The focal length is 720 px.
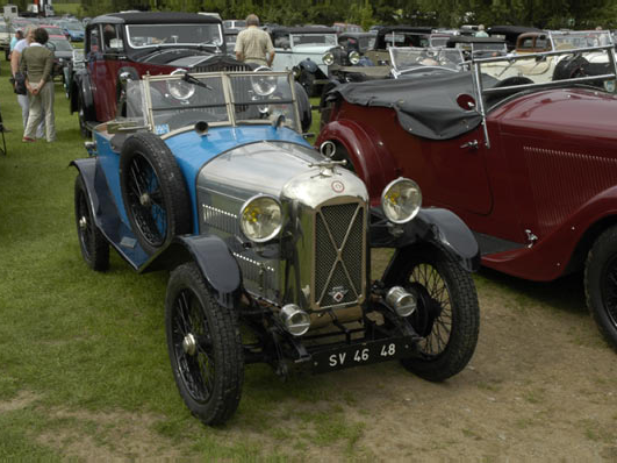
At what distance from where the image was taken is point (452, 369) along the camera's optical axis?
3.75 metres

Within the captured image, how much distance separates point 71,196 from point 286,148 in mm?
4465

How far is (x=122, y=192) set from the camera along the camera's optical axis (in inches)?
183

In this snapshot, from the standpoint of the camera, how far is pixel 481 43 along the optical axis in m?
16.6

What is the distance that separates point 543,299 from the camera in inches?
204

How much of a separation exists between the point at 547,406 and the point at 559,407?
6 cm

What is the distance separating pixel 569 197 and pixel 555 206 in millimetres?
133

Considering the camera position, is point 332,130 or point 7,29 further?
point 7,29

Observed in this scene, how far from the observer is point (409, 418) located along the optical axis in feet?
11.6

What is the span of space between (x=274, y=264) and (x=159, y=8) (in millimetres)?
51302

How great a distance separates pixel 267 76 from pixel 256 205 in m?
1.78

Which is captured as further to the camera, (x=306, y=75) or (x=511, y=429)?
(x=306, y=75)

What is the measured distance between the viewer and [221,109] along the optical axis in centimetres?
472

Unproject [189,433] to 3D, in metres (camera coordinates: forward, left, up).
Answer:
(3.38, 0.56, -0.95)

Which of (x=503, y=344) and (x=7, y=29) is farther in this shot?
(x=7, y=29)

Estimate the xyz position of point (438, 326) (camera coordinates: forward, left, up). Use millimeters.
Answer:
(3954, -717, -521)

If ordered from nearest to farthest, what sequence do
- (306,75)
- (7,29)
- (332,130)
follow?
(332,130) < (306,75) < (7,29)

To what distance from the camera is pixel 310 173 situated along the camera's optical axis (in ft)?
11.6

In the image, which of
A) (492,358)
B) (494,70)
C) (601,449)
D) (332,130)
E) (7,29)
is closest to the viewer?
(601,449)

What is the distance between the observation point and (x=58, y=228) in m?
6.80

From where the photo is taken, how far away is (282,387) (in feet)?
12.6

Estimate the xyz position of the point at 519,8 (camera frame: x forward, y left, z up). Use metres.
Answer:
(38.64, -11.37, 11.97)

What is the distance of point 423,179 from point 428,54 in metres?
3.92
